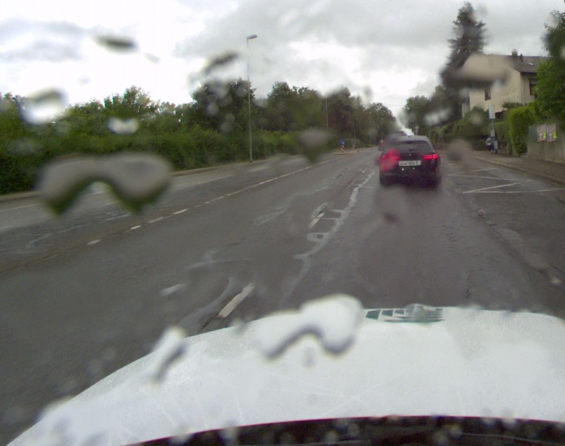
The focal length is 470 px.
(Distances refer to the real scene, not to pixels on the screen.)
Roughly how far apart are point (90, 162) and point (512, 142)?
22234 mm

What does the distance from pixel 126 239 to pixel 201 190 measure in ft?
25.8

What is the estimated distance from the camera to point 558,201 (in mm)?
8774

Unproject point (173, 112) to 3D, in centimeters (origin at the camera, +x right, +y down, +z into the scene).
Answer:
(-1056, -1122, 5067)

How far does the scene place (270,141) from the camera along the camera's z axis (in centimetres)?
5030

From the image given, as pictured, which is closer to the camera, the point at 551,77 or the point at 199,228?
the point at 199,228

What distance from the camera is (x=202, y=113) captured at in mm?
38392

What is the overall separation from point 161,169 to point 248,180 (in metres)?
13.4

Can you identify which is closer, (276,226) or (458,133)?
(276,226)

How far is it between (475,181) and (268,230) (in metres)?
8.03

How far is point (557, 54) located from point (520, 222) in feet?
27.3

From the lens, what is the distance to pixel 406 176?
12816 mm

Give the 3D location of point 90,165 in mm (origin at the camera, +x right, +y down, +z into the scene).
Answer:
(-9240, -3071, 26615)

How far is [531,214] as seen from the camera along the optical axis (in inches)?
299

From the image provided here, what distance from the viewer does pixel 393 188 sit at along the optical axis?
1287cm

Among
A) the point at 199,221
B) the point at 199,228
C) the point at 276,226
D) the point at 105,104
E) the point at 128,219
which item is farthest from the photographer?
the point at 105,104

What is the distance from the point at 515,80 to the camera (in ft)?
128

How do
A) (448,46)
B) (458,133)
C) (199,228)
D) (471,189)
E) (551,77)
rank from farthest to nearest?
(448,46) → (458,133) → (551,77) → (471,189) → (199,228)

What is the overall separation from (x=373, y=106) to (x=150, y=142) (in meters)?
20.6

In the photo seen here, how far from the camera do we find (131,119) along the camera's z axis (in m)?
30.9

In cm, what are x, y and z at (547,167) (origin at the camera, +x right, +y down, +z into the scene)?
(945, -174, 1519)

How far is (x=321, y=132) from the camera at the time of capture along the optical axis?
2874 inches

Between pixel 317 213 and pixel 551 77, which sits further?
pixel 551 77
